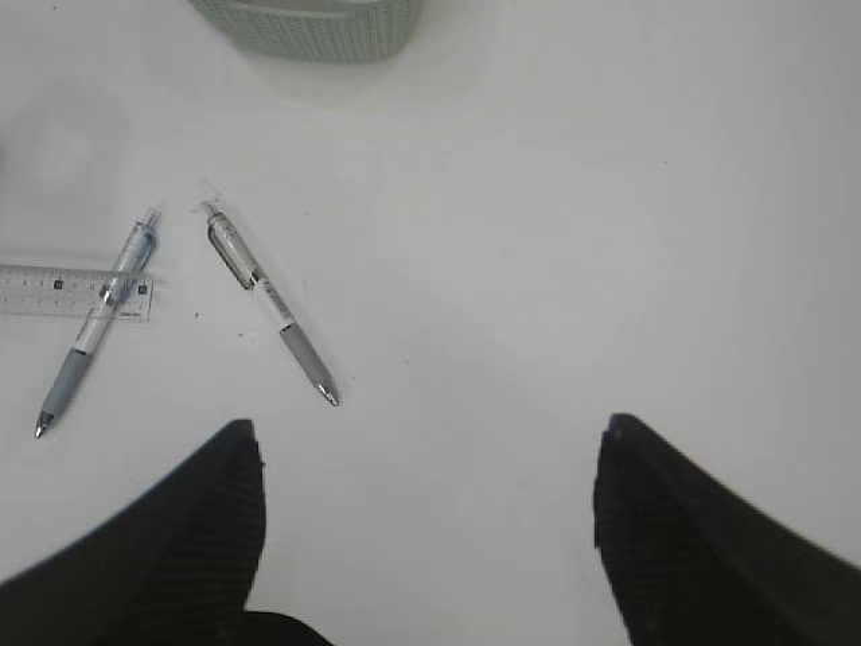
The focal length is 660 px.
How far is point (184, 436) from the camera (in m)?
0.396
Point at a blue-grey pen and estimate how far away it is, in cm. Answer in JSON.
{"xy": [139, 248], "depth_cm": 41.0}
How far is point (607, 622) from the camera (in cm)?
38.4
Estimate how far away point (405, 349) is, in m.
0.404
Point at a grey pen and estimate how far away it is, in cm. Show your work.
Pixel: (222, 234)
Endpoints: (202, 204), (336, 405)
Apparent size = sqrt((336 - 202)^2 + (405 - 204)^2) = 242 px
Actual size: about 15.1 cm
Depth = focal length * actual size / apparent size = 660 * 15.1 / 242 = 41.2 cm
